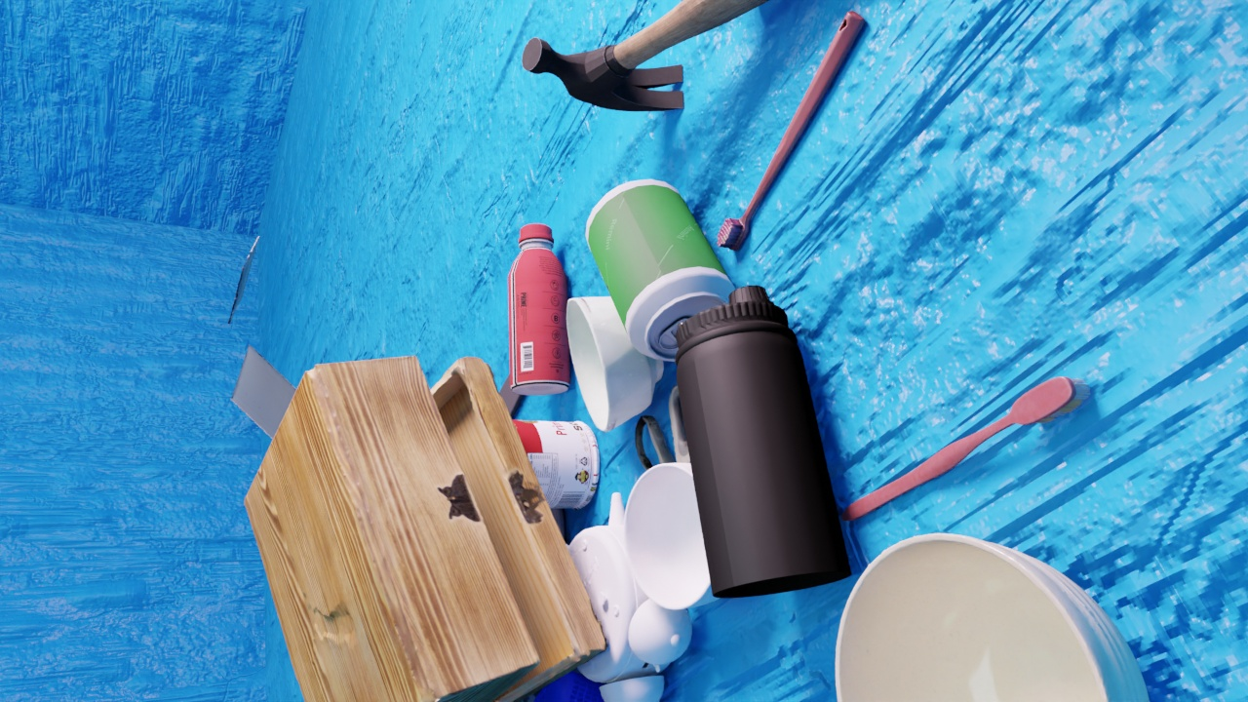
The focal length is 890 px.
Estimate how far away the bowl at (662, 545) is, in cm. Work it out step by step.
Opposite edges: (653, 465), (678, 610)
Physical size across the view ≈ 10.8 cm
Size in the image = √((678 − 653)² + (610 − 465)²) = 147 px
Distance from the camera = focal length × physical size / size in the image = 890 × 10.8 / 147 = 65.4 cm
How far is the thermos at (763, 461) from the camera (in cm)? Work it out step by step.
Opposite edges: (737, 288), (796, 589)
Physical size across the view ≈ 20.2 cm
Size in the image = √((796 − 737)² + (589 − 288)²) = 307 px
Distance from the camera = focal length × physical size / size in the image = 890 × 20.2 / 307 = 58.6 cm
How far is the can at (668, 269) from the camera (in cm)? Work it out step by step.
Opposite edges: (590, 212), (674, 360)
Physical size across the view ≈ 13.4 cm
Size in the image = √((674 − 590)² + (360 − 212)²) = 170 px
Distance from the camera = focal length × physical size / size in the image = 890 × 13.4 / 170 = 70.2 cm
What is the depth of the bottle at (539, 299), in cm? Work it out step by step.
Opposite edges: (536, 224), (539, 395)
Physical size across the view ≈ 17.9 cm
Size in the image = √((539 − 536)² + (395 − 224)²) = 171 px
Distance from the camera = focal length × physical size / size in the image = 890 × 17.9 / 171 = 93.2 cm
